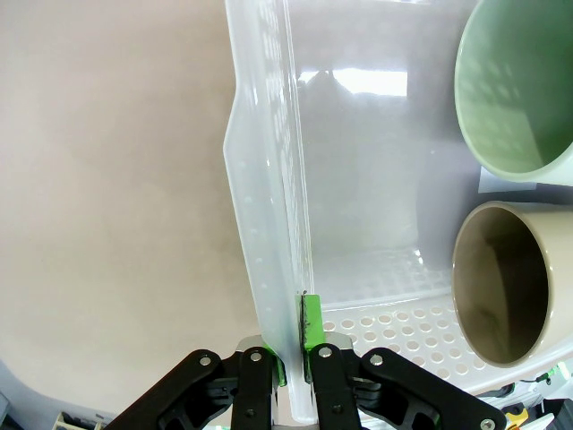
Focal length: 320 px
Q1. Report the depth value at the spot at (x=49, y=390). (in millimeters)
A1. ~291mm.

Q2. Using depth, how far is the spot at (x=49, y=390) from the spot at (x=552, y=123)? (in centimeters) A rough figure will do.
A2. ~57cm.

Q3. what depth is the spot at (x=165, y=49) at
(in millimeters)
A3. ~135mm.

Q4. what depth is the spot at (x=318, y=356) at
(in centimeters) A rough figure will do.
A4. ~10cm.

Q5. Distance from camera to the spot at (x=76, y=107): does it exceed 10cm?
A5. Yes.

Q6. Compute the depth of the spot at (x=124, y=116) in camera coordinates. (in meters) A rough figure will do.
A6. ~0.15m.

